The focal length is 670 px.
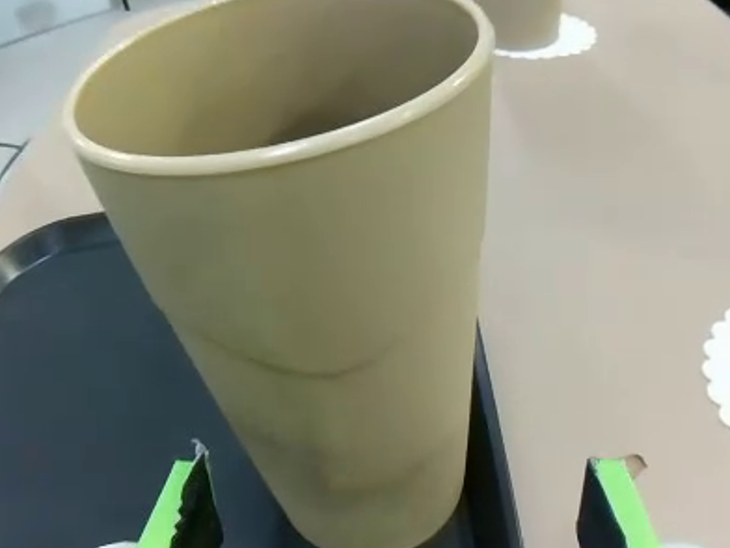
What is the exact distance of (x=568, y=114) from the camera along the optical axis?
0.402m

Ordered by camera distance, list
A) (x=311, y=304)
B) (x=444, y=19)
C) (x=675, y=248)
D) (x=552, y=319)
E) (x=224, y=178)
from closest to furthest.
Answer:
(x=224, y=178), (x=311, y=304), (x=444, y=19), (x=552, y=319), (x=675, y=248)

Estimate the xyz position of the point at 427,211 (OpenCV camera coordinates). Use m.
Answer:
(0.011, -0.011, 0.113)

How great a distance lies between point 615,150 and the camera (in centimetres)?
36.7

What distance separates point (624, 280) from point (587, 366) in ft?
0.180

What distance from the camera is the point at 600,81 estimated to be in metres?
0.432

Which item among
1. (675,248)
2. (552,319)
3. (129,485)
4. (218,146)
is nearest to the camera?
(218,146)

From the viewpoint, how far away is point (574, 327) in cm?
27.3

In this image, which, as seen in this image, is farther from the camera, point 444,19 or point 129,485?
point 129,485

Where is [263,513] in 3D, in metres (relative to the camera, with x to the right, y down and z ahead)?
(-0.036, 0.084, 0.225)

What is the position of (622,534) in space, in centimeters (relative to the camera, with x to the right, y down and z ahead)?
(4.3, 4.4, 10.2)

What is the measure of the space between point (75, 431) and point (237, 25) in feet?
0.623

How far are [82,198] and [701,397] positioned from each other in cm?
36.5

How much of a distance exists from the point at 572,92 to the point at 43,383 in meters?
0.360

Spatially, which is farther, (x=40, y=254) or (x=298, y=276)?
(x=40, y=254)

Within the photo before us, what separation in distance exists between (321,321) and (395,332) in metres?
0.016

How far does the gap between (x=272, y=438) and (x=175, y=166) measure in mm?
81

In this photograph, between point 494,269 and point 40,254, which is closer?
point 494,269

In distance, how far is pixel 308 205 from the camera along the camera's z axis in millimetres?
100

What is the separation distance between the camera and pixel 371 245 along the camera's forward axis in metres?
0.110

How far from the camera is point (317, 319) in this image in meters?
0.119

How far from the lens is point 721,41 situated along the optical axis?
47.0 centimetres

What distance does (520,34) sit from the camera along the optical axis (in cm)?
46.7
